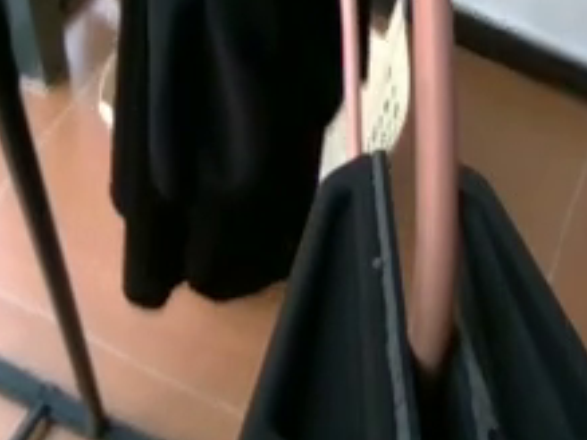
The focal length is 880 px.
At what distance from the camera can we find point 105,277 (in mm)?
1353

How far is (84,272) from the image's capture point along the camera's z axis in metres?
1.35

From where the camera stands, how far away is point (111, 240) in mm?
1390

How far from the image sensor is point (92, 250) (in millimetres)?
1379
